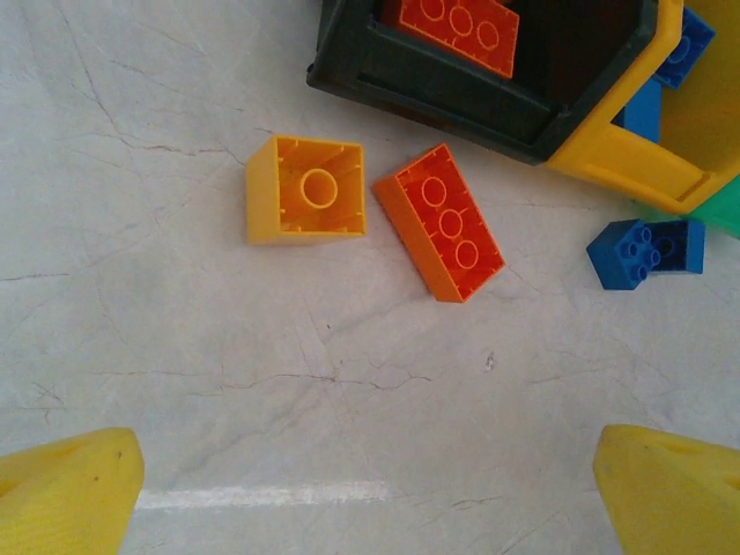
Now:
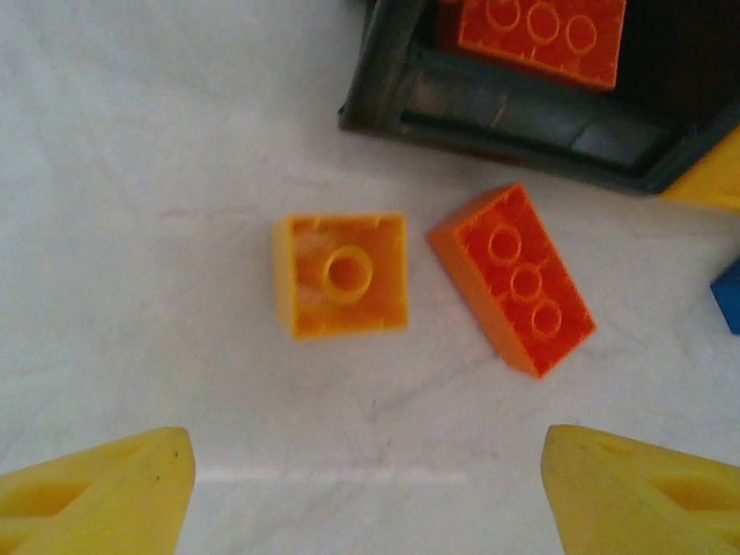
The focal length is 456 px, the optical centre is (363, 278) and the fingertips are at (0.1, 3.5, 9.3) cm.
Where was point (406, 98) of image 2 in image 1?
[362, 61]
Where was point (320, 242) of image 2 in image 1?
[298, 160]
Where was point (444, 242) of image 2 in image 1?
[386, 191]
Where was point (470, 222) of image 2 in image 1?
[408, 170]
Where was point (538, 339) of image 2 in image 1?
[460, 270]
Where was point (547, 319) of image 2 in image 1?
[467, 255]
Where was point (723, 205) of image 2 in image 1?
[591, 175]
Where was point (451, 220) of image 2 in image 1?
[392, 171]
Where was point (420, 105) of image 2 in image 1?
[371, 68]
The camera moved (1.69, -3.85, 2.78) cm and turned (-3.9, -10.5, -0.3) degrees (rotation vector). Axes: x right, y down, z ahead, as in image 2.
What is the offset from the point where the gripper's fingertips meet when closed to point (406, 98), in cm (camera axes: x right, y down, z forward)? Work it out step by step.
In image 1: (362, 61)
Lens distortion: small
Corrected for the turn = (362, 61) rotated by (3.9, 10.5, 0.3) degrees = (449, 18)
Parallax in y = 18 - 98 = -80 px
Pixels from centre = 18 - 278 = -260 px
Depth = (focal length * move down - pixels from centre * move ahead) / parallax = (456 * (-3.85) - (-260) * 2.78) / (-80) = (-1755.6 - (-722.8)) / (-80) = -1032.8 / (-80) = 12.9 cm
Right of the camera = (x - centre x) * depth / focal length = (406 - 363) * 12.9 / 456 = 1.2 cm
Down from the camera = (y - centre y) * depth / focal length = (98 - 278) * 12.9 / 456 = -5.1 cm
From the fingertips = (right, down, depth) - fingertips = (1.2, -5.1, 12.9) - (0.1, 3.5, 9.3) = (1.1, -8.6, 3.6) cm
Between the fingers? no
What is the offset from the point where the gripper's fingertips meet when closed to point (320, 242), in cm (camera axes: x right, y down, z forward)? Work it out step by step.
In image 1: (298, 160)
Lens distortion: small
Corrected for the turn = (298, 160) rotated by (3.9, 10.5, 0.3) degrees = (382, 127)
Parallax in y = 127 - 242 = -115 px
Pixels from centre = 127 - 278 = -151 px
Depth = (focal length * move down - pixels from centre * move ahead) / parallax = (456 * (-3.85) - (-151) * 2.78) / (-115) = (-1755.6 - (-419.78)) / (-115) = -1335.82 / (-115) = 11.6 cm
Right of the camera = (x - centre x) * depth / focal length = (320 - 363) * 11.6 / 456 = -1.1 cm
Down from the camera = (y - centre y) * depth / focal length = (242 - 278) * 11.6 / 456 = -0.9 cm
From the fingertips = (right, down, depth) - fingertips = (-1.1, -0.9, 11.6) - (0.1, 3.5, 9.3) = (-1.2, -4.4, 2.3) cm
Between the fingers? no
